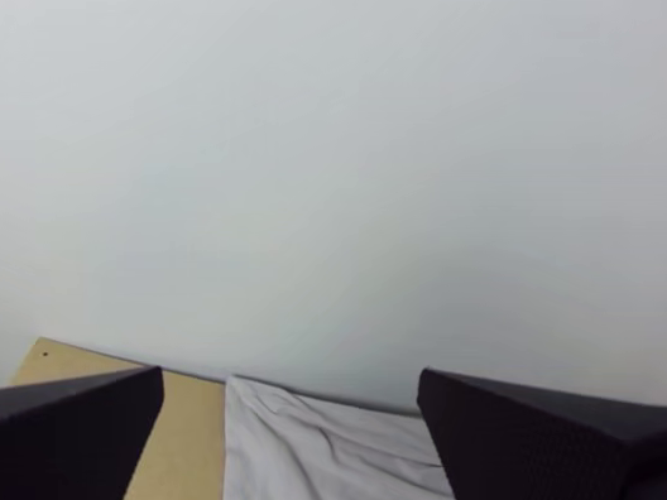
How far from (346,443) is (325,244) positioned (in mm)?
251

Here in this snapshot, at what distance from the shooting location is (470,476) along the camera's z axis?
0.079m

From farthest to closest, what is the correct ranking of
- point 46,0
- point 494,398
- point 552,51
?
point 552,51 → point 46,0 → point 494,398

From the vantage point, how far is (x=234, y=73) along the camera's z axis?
36.0cm

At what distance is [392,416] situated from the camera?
22.15 inches

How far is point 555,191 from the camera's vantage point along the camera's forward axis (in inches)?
17.40

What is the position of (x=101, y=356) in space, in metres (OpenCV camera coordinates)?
(-0.298, 0.138, 0.498)

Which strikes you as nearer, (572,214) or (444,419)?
(444,419)

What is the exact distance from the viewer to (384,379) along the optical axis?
1.859 ft

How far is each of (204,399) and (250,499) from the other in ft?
0.481

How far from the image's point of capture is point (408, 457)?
0.505m

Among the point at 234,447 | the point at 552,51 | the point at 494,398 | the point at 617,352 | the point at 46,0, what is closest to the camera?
the point at 494,398

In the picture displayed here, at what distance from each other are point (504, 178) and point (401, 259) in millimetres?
143

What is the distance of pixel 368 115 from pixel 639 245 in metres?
0.415

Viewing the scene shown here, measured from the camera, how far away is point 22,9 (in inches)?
11.61

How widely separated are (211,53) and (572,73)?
0.354m

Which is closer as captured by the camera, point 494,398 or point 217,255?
point 494,398

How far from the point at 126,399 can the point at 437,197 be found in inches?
15.63

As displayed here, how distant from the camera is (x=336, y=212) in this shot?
438 mm

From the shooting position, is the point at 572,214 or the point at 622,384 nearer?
the point at 572,214

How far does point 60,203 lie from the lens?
402 mm

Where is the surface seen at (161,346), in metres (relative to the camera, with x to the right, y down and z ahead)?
(-0.215, 0.121, 0.510)

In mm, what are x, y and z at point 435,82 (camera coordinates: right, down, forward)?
(96, -155, 378)
